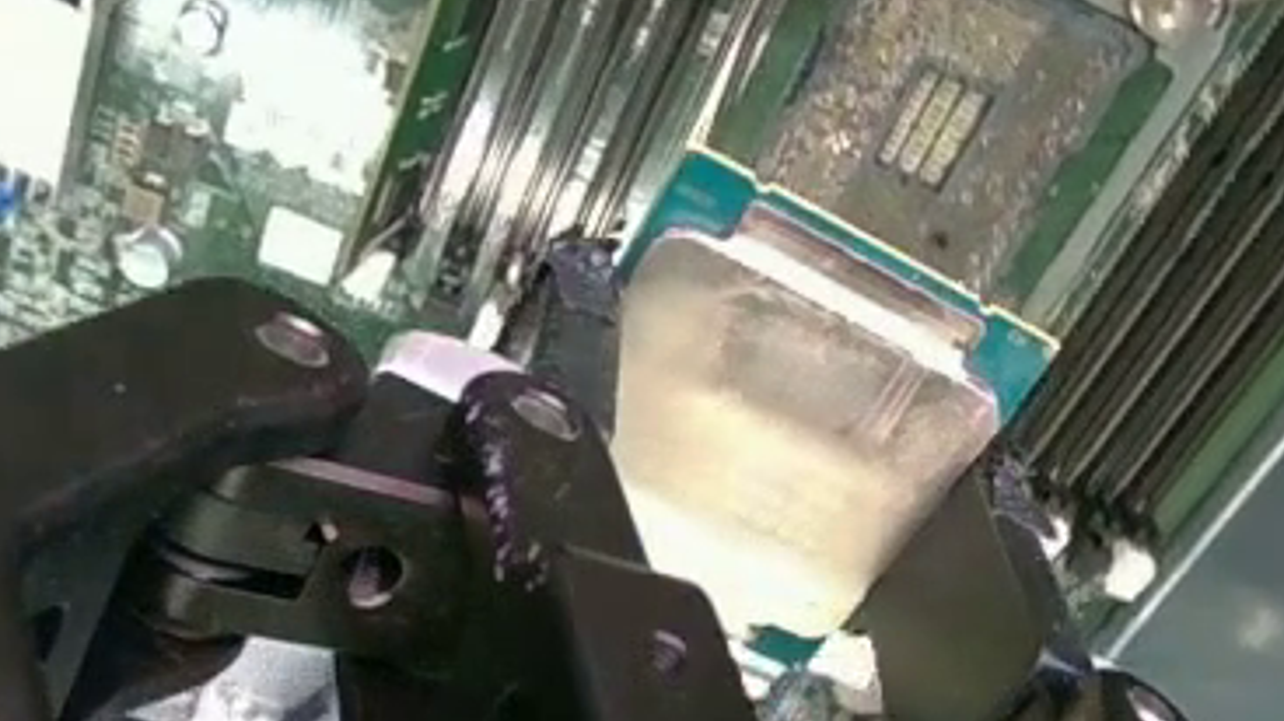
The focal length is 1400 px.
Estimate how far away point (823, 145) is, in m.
0.241
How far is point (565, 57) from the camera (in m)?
0.234
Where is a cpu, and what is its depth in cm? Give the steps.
Location: (799, 376)
Edge pixels: (621, 317), (932, 506)
Span in pixels = √((932 - 621)² + (506 - 317)²) = 364 px
Real span ≈ 4.0 cm
Distance = focal length × real span / span in pixels = 1400 × 4.0 / 364 = 15.4 cm
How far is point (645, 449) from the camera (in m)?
0.147
